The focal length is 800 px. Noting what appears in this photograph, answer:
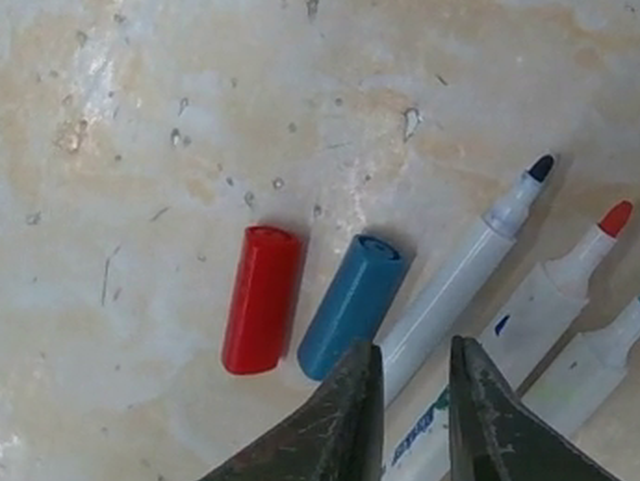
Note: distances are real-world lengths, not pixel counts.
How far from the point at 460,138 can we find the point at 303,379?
0.214 ft

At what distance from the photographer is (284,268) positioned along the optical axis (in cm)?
17.2

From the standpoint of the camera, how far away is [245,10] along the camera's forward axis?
16.6 centimetres

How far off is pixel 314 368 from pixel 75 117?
3.01 inches

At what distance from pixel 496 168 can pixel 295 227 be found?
45 millimetres

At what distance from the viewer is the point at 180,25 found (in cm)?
17.2

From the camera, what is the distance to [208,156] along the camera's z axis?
0.18m

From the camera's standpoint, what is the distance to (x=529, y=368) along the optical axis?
156 millimetres

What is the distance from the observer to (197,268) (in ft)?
0.61

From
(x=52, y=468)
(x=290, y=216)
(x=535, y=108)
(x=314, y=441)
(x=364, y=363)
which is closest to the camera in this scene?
(x=314, y=441)

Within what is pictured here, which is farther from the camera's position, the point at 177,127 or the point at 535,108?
the point at 177,127

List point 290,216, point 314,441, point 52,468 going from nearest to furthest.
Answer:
point 314,441
point 290,216
point 52,468

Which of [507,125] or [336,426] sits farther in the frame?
[507,125]

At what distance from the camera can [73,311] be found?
0.20m

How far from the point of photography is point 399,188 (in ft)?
0.54

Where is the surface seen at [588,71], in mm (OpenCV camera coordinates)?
(50, -32, 145)

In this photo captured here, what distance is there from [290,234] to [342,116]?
28mm

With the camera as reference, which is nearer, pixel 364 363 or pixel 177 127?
pixel 364 363

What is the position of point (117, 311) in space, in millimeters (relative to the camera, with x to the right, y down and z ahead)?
(-46, 16, 195)

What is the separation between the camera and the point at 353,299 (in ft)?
0.55

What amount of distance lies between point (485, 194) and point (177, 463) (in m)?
0.10

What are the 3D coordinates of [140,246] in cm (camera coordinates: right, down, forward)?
(-4.0, 0.1, 18.8)

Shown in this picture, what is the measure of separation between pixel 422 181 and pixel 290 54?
0.121ft
